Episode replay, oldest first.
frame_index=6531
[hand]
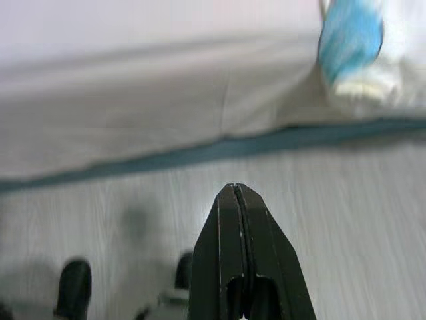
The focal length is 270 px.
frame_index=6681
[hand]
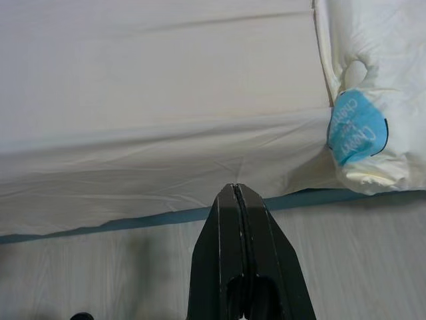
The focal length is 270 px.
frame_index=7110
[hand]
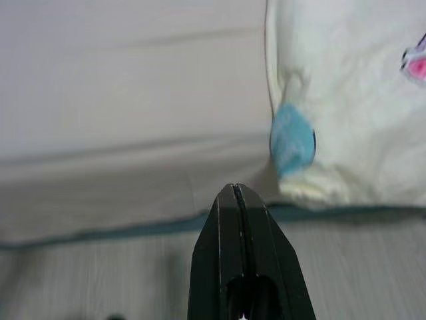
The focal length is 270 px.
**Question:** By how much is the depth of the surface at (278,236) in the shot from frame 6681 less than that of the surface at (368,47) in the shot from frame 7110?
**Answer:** 337 millimeters

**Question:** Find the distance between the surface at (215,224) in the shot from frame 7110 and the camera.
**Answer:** approx. 79 millimeters

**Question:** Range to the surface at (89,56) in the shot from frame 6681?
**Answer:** approx. 378 millimeters

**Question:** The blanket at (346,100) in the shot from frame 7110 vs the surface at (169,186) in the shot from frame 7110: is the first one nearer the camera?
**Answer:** yes

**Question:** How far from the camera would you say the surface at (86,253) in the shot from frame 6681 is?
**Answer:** approx. 672 millimeters

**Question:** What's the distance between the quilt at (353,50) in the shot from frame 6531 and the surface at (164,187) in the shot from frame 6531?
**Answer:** approx. 513 millimeters

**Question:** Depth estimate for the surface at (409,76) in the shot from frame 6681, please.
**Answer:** approx. 336 millimeters

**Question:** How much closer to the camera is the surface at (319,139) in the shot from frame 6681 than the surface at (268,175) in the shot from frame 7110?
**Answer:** 64 millimeters

